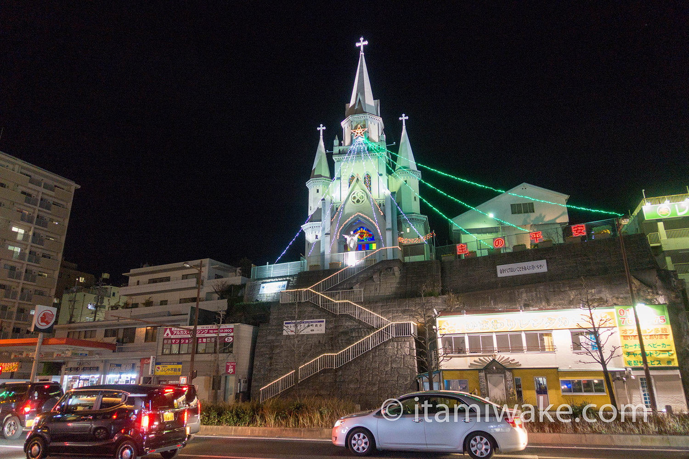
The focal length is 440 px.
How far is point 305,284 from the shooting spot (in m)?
34.4

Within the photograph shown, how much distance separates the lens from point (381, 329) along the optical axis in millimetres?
25156

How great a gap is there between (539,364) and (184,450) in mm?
18313

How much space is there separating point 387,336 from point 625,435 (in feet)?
46.1

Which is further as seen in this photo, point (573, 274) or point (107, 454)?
point (573, 274)

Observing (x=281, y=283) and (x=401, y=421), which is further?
(x=281, y=283)

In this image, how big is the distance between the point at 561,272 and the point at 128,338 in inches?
1510

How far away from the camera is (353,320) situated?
27453 millimetres

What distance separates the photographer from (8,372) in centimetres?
4541

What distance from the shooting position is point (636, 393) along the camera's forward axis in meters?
21.5

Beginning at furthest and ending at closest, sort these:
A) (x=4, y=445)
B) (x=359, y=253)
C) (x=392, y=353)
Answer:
(x=359, y=253)
(x=392, y=353)
(x=4, y=445)

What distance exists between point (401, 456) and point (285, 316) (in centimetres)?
2003

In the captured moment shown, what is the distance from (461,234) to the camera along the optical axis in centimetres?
4372

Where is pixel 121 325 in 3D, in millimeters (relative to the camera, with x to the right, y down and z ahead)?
(-21944, 9469, 42875)

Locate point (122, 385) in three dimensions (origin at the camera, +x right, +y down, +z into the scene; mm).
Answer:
(-5471, 3842, 10734)

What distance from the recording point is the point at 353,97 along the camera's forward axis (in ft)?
169

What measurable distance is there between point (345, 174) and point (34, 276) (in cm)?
4021

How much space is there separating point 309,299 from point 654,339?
64.2 ft

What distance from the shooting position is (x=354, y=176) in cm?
4456

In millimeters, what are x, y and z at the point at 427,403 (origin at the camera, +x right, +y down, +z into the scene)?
(1984, 4148, 10367)

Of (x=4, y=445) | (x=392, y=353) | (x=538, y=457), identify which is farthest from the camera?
(x=392, y=353)

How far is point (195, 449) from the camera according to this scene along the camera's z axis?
11672 millimetres

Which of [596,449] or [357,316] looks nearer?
[596,449]
